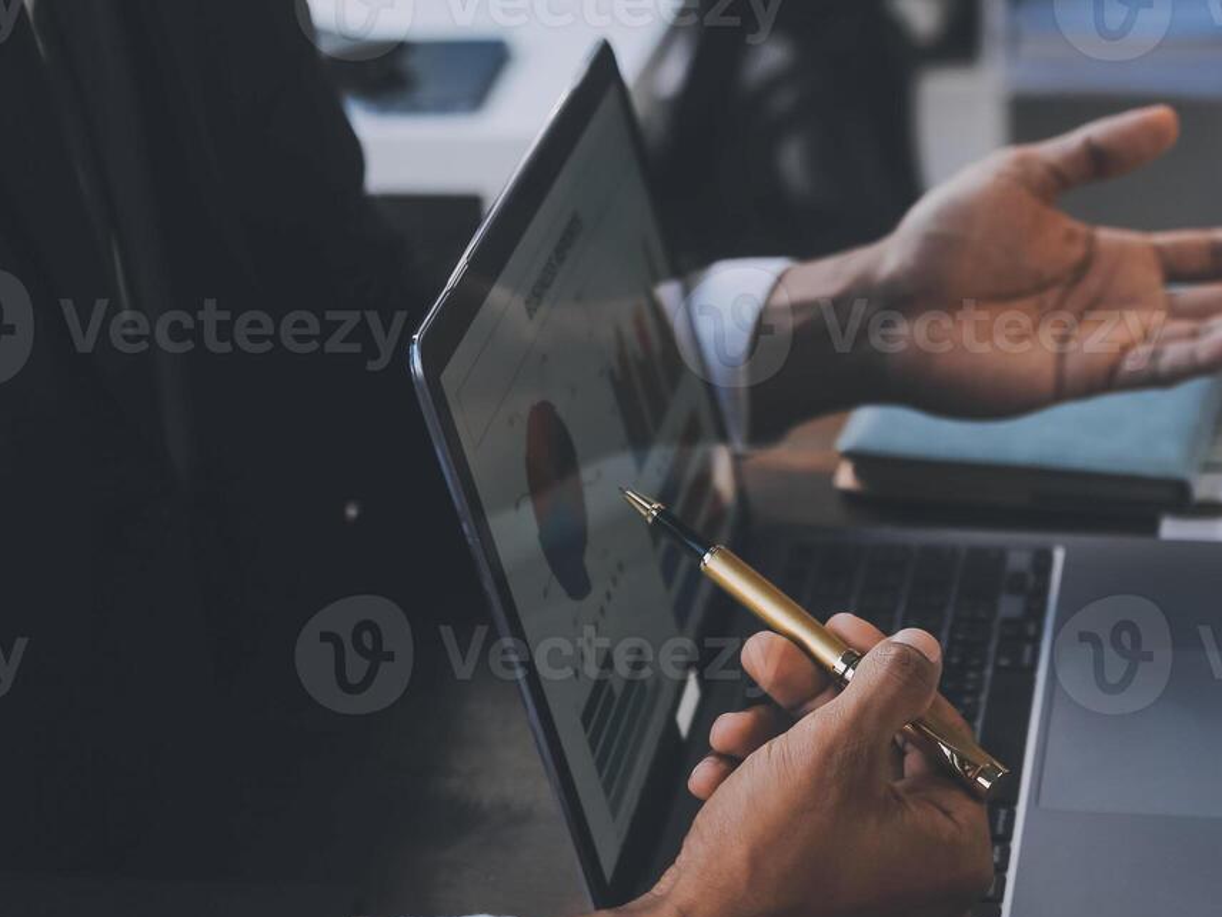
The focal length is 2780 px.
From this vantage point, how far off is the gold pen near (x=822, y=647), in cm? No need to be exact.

Approximately 88cm.

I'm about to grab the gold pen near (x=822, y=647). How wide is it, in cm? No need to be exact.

About 1cm across.

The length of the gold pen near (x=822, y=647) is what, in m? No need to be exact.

It's 0.15m long.

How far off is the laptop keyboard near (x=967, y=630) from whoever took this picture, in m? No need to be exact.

It's about 1.01m away.

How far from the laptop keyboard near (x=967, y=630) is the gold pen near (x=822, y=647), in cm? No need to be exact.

Straight line: 14cm.

